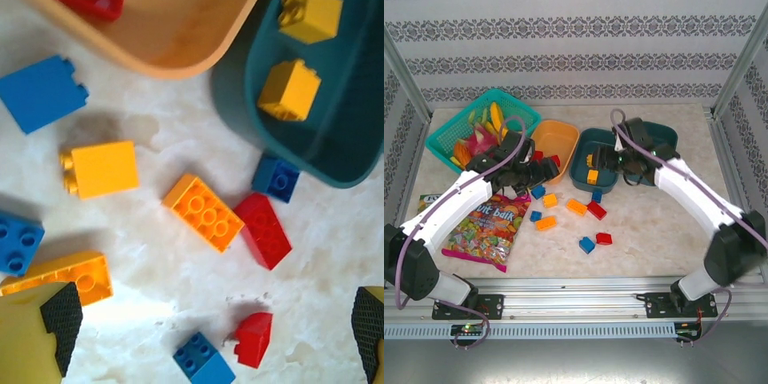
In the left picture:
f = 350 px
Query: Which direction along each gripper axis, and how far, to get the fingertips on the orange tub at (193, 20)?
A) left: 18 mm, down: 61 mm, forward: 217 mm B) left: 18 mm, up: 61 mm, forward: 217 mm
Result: B)
